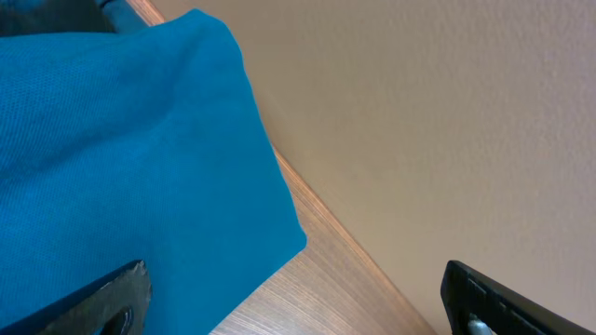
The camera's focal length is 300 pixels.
Is the target, the blue fabric at x=169, y=184, left or right of where the fingers are? Tell me briefly.
Answer: Left, no doubt.
How far forward is the blue fabric at x=169, y=184, measured from the fingertips along where the gripper points, in mm? Roughly is fine. Tell me briefly.
Answer: 77 mm forward.
